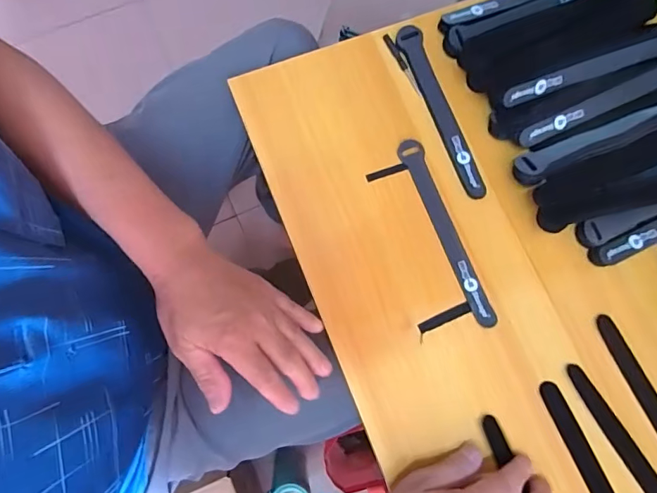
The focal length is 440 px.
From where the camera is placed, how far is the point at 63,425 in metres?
0.253

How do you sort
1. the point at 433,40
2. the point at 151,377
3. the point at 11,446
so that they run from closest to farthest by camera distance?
1. the point at 11,446
2. the point at 151,377
3. the point at 433,40

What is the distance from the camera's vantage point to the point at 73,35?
1.010m

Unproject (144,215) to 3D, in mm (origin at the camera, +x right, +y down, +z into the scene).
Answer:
(-147, -25, 337)

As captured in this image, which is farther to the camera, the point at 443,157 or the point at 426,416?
the point at 443,157

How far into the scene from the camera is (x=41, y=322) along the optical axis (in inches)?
9.69

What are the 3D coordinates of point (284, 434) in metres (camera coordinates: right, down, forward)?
(-0.049, 0.203, 0.472)

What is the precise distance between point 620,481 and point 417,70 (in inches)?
17.38

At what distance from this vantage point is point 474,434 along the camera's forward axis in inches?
16.26

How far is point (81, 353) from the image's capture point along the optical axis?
27.7 cm

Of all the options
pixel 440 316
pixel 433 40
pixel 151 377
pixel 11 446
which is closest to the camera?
pixel 11 446

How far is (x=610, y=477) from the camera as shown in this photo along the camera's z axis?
1.367 feet

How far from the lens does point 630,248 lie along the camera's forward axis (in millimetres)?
444

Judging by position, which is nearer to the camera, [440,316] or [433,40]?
[440,316]

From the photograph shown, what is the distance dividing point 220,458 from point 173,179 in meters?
0.321

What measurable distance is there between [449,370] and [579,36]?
13.80 inches

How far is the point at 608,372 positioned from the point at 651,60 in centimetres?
31.5

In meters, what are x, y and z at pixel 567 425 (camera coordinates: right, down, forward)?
(0.219, 0.165, 0.423)

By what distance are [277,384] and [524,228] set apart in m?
0.289

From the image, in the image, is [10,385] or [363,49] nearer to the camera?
[10,385]

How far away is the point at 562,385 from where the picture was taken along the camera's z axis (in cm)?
42.8

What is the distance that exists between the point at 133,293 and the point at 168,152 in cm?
20.1

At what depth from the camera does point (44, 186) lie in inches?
12.38
